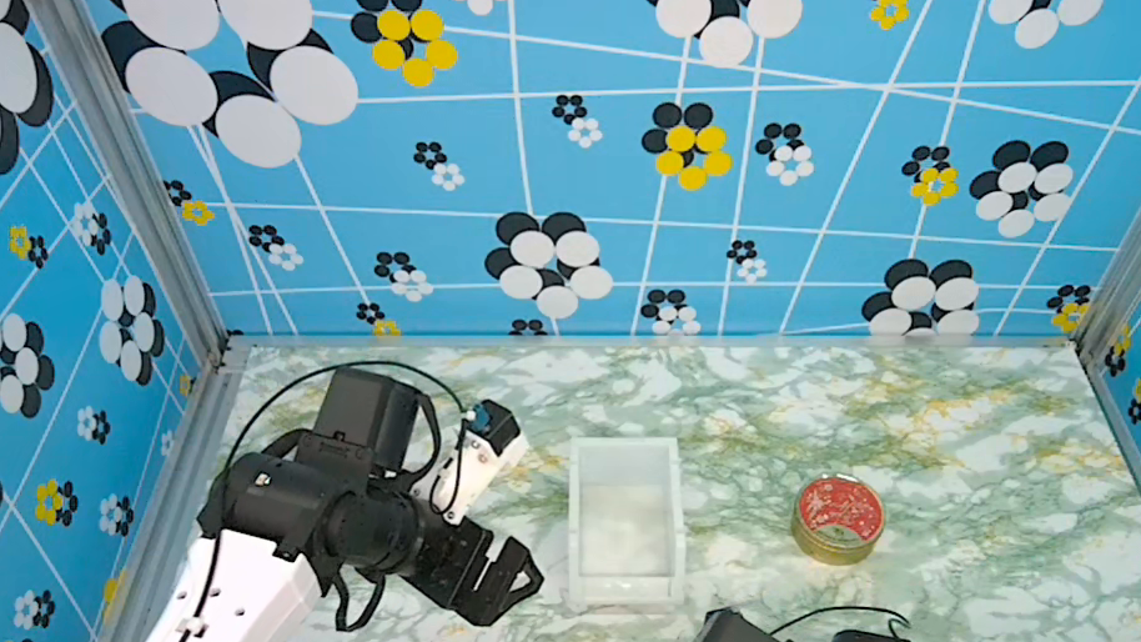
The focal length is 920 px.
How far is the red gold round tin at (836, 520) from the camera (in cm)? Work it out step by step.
Endpoints: (802, 487), (869, 554)
Physical size ≈ 9.9 cm
Apparent size = √((869 − 802)² + (554 − 487)²) = 95 px
Depth = focal length × physical size / apparent size = 920 × 9.9 / 95 = 95.9 cm
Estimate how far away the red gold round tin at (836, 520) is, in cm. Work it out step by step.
Endpoints: (802, 554), (869, 487)
Physical size ≈ 10.9 cm
Apparent size = √((869 − 802)² + (554 − 487)²) = 95 px
Depth = focal length × physical size / apparent size = 920 × 10.9 / 95 = 105.6 cm
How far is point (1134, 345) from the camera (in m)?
1.182
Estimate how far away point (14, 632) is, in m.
0.882
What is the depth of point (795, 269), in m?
1.184
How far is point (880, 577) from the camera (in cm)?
100.2
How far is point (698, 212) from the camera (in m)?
1.121
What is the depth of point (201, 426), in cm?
117.5
